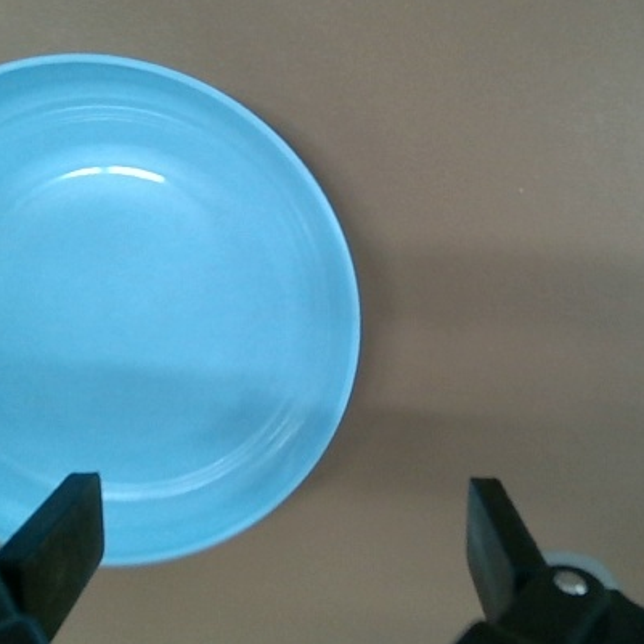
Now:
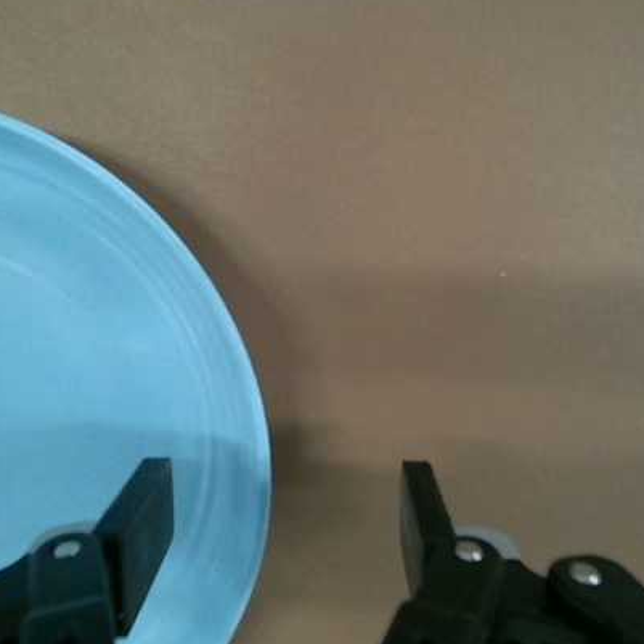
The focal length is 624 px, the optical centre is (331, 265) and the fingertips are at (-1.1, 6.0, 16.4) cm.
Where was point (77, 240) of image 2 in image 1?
[217, 164]
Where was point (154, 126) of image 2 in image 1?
[268, 80]
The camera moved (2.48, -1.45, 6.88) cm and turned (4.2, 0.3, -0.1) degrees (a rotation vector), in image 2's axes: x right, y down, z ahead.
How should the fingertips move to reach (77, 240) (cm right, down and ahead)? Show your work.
Same point in image 1: (217, 164)
Lens distortion: small
Corrected for the turn = (217, 164) rotated by (-4.2, -0.3, 0.1) degrees = (215, 210)
Disparity in x = 215 - 77 = 138 px
Pixels from centre = 215 - 331 = -116 px
Depth = (focal length * move right - pixels from centre * move ahead) / disparity = (624 * 2.48 - (-116) * 6.88) / 138 = (1547.52 - (-798.08)) / 138 = 2345.6 / 138 = 17.0 cm
Right of the camera = (x - centre x) * depth / focal length = (77 - 331) * 17.0 / 624 = -6.9 cm
Down from the camera = (y - centre y) * depth / focal length = (240 - 265) * 17.0 / 624 = -0.7 cm
Offset = (right, down, depth) - fingertips = (-6.9, -0.7, 17.0) - (-1.1, 6.0, 16.4) = (-5.8, -6.7, 0.6) cm
Would closing now pinch that exact spot? no
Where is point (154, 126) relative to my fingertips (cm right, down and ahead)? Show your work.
Same point in image 1: (268, 80)
Lens distortion: small
Corrected for the turn = (268, 80) rotated by (-4.2, -0.3, 0.1) degrees = (266, 129)
Disparity in x = 266 - 154 = 112 px
Pixels from centre = 266 - 331 = -65 px
Depth = (focal length * move right - pixels from centre * move ahead) / disparity = (624 * 2.48 - (-65) * 6.88) / 112 = (1547.52 - (-447.2)) / 112 = 1994.72 / 112 = 17.8 cm
Right of the camera = (x - centre x) * depth / focal length = (154 - 331) * 17.8 / 624 = -5.0 cm
Down from the camera = (y - centre y) * depth / focal length = (126 - 265) * 17.8 / 624 = -4.0 cm
Offset = (right, down, depth) - fingertips = (-5.0, -4.0, 17.8) - (-1.1, 6.0, 16.4) = (-3.9, -10.0, 1.4) cm
Would closing now pinch that exact spot? no
